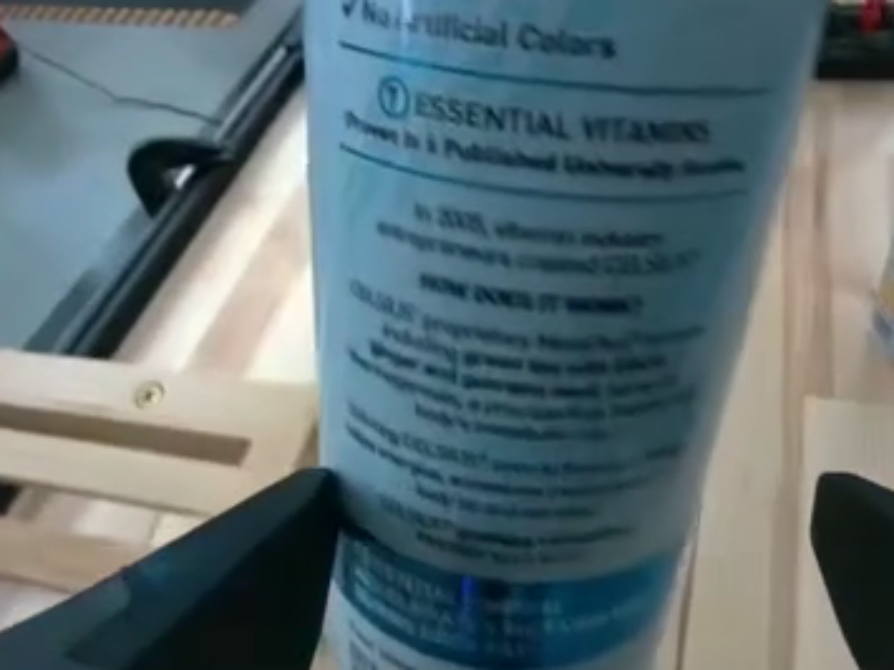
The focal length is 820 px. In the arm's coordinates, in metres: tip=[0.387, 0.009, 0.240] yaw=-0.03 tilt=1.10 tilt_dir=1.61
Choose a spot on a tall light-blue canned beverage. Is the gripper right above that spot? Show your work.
Tall light-blue canned beverage: pixel (557, 280)
Where the gripper would land: (578, 504)
Gap right in the picture ≈ 0.001 m
Gap up in the picture ≈ -0.001 m
Picture right, in the arm's axes = (cos(yaw), sin(yaw)) = (cos(-0.03), sin(-0.03)) = (1.000, -0.030)
Picture up, in the arm's axes = (-sin(yaw), cos(yaw)) = (0.030, 1.000)
Move = gap right × picture right + gap up × picture up = 0.001 × (1.000, -0.030) + (-0.001) × (0.030, 1.000) = (0.001, -0.001) m
Goal = tip + move = (0.387, 0.009) + (0.001, -0.001) = (0.388, 0.008) m
Distance to move = √(0.001² + (-0.001)²) = 0.001 m
Lined up (within 0.02 m)? 0.001 < 0.02, so yes
